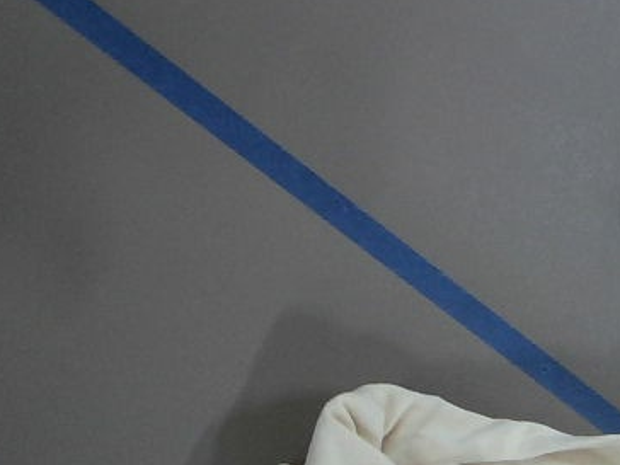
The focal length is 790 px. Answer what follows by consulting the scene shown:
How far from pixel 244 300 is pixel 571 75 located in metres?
0.144

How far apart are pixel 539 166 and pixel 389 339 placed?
8.2cm

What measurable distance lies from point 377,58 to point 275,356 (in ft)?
0.333

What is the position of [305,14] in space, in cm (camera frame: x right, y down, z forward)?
(-0.2, -7.0, 25.3)

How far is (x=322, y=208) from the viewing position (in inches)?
9.93

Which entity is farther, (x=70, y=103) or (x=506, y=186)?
(x=506, y=186)

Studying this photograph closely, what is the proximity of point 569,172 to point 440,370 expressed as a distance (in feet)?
0.280

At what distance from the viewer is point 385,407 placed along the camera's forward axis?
0.761 feet

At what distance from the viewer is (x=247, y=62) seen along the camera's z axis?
0.247 metres

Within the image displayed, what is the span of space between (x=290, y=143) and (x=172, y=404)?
0.085 meters

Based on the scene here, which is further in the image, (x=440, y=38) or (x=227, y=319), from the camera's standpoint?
(x=440, y=38)

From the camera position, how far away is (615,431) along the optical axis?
0.278m

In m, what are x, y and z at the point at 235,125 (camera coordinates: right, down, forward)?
(-0.023, -0.033, 0.246)

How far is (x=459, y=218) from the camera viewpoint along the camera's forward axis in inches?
10.44

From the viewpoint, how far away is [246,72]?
0.247m

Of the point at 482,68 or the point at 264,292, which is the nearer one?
the point at 264,292

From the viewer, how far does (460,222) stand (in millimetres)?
265

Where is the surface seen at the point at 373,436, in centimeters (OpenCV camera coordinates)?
(1.8, 5.8, 22.9)

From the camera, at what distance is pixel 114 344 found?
0.767 feet

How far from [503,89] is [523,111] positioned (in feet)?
0.036

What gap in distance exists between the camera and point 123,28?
0.237m
